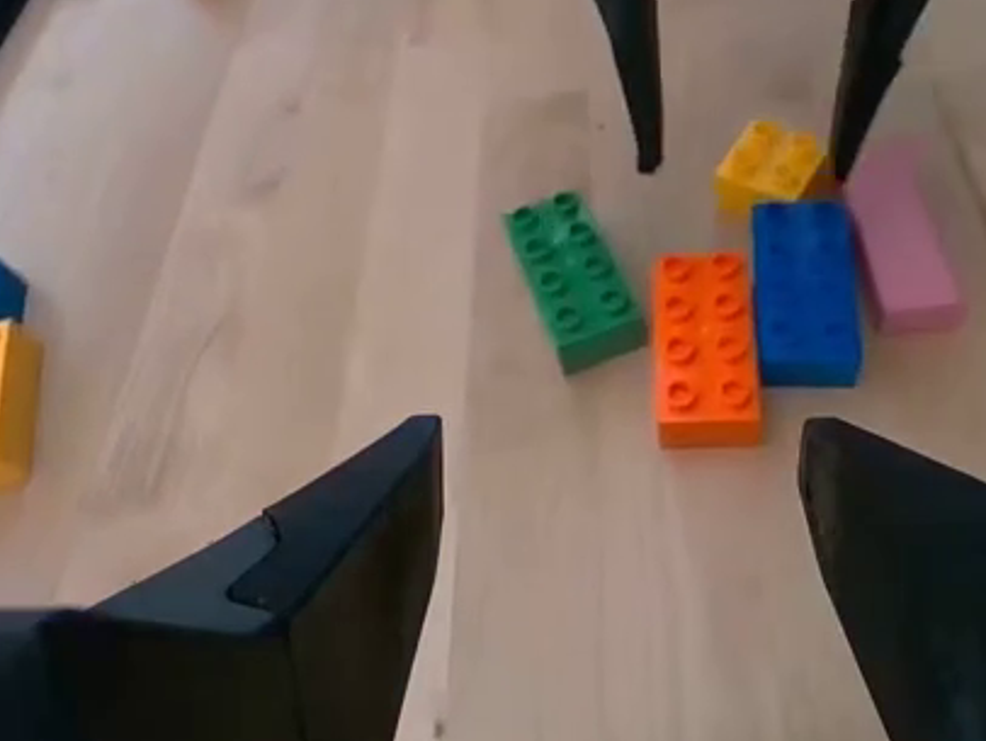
Would someone who claims the pink block at (914, 287) lies right of the image centre be mistaken?
=> No.
Which direction should the pink block at (914, 287) be nudged, left or right, to bring it sideways toward the green brick at (584, 300) in the picture?
=> Left.
